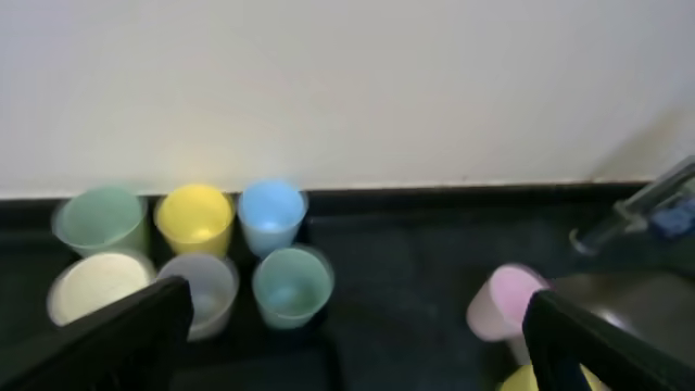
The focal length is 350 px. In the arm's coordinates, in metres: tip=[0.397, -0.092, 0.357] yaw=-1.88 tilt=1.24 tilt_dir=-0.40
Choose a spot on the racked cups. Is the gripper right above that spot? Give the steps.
Racked cups: pixel (291, 285)
Spot straight below the gripper: below the picture
Gap right in the picture ≈ -0.001 m
Gap up in the picture ≈ 0.152 m
Picture right, in the arm's axes = (cos(yaw), sin(yaw)) = (cos(-1.88), sin(-1.88)) = (-0.304, -0.953)
Picture up, in the arm's axes = (-sin(yaw), cos(yaw)) = (0.953, -0.304)
Move = gap right × picture right + gap up × picture up = -0.001 × (-0.304, -0.953) + 0.152 × (0.953, -0.304) = (0.145, -0.045) m
New position = tip + move = (0.397, -0.092) + (0.145, -0.045) = (0.542, -0.137) m
Distance to move = √(0.145² + (-0.045)²) = 0.152 m
Lined up (within 0.02 m)? 0.152 ≥ 0.02, so no
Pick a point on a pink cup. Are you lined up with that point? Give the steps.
Pink cup: pixel (505, 304)
Spot straight below the gripper: below the picture
Gap right in the picture ≈ 0.254 m
Gap up in the picture ≈ 0.165 m
Picture right, in the arm's axes = (cos(yaw), sin(yaw)) = (cos(-1.88), sin(-1.88)) = (-0.304, -0.953)
Picture up, in the arm's axes = (-sin(yaw), cos(yaw)) = (0.953, -0.304)
Move = gap right × picture right + gap up × picture up = 0.254 × (-0.304, -0.953) + 0.165 × (0.953, -0.304) = (0.080, -0.292) m
New position = tip + move = (0.397, -0.092) + (0.080, -0.292) = (0.477, -0.384) m
Distance to move = √(0.080² + (-0.292)²) = 0.303 m
Lined up (within 0.02 m)? 0.303 ≥ 0.02, so no
